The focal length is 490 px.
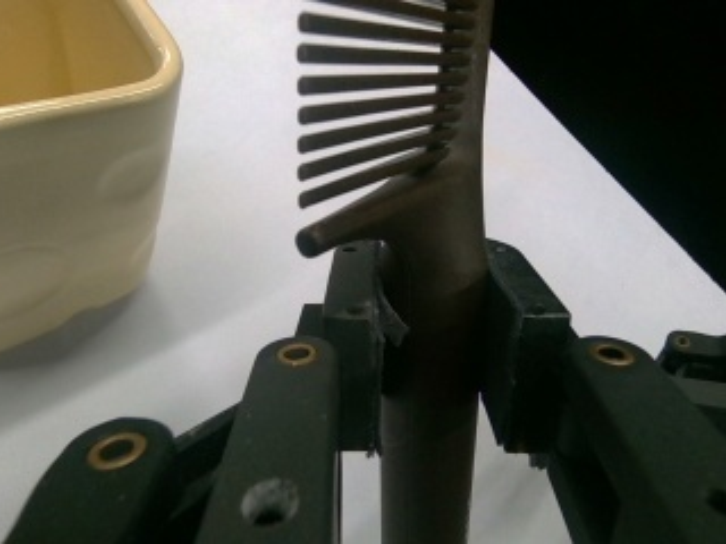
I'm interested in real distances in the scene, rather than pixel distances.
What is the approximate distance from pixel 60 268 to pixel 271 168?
0.140 m

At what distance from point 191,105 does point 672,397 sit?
0.267 m

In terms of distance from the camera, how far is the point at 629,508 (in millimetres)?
54

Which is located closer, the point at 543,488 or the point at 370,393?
the point at 370,393

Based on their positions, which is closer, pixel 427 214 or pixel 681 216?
pixel 427 214

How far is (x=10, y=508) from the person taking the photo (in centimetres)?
15.4

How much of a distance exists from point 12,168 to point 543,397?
0.115 m

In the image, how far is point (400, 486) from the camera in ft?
0.329

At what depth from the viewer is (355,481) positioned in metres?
0.201

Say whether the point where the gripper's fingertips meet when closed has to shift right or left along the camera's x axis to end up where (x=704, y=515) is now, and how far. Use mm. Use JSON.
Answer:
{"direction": "right", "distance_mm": 21}

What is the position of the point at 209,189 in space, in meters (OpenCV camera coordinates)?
(-0.076, -0.041, 0.245)

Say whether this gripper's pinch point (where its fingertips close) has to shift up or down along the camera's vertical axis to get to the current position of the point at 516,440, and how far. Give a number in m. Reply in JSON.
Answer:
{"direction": "down", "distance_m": 0.021}

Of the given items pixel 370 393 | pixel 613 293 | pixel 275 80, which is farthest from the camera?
pixel 613 293

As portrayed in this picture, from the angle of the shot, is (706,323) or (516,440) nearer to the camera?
(516,440)

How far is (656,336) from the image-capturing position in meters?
0.333

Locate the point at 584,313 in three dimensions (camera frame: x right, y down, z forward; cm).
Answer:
(14.2, 2.7, 31.3)

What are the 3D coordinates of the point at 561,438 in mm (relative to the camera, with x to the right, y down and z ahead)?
(32, 27, 78)

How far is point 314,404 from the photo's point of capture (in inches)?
2.47

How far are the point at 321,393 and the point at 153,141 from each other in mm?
95

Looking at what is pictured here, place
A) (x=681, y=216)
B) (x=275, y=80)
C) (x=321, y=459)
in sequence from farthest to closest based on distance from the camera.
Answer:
(x=681, y=216), (x=275, y=80), (x=321, y=459)

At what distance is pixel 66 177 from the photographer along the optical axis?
0.117 metres

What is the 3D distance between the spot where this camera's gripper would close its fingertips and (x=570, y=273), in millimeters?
251

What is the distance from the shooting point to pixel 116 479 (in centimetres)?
5.4

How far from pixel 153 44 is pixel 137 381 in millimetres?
122

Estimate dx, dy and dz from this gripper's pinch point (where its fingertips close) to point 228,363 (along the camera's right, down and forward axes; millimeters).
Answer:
(-67, 30, 91)

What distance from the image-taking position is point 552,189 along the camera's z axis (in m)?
0.373

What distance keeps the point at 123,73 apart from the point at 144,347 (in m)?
0.102
